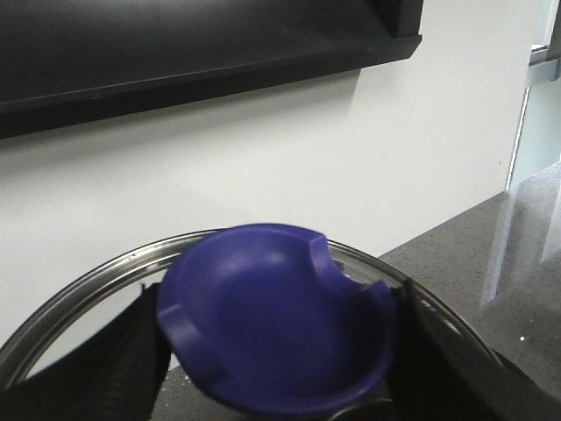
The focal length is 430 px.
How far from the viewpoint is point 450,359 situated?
75 millimetres

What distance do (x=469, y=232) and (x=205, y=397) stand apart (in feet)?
1.517

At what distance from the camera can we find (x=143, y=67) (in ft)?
0.995

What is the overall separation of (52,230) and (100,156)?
73 mm

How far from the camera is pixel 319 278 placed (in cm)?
11.1

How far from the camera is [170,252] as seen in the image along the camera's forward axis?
187 millimetres

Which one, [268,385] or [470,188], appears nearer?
[268,385]

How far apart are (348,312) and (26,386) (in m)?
0.067

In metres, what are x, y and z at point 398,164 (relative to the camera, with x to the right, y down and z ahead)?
(0.162, -0.037, 0.596)

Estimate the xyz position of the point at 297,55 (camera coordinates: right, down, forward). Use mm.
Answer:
(14, -117, 373)

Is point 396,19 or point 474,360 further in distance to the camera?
point 396,19

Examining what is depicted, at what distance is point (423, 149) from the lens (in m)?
0.616

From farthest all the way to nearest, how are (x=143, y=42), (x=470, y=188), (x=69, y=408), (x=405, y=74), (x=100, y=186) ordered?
(x=470, y=188)
(x=405, y=74)
(x=100, y=186)
(x=143, y=42)
(x=69, y=408)

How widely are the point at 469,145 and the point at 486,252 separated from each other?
168 mm

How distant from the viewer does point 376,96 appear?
1.739 feet

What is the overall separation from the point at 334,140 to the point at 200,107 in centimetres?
17.9

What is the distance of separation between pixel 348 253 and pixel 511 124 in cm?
64.3

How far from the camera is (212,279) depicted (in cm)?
11.0

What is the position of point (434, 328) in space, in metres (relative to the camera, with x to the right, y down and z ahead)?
(0.030, 0.027, 0.085)

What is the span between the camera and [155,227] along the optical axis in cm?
41.6

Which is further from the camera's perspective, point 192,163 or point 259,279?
point 192,163

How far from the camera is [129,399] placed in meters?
0.078

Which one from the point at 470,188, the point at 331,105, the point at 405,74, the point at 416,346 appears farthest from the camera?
the point at 470,188
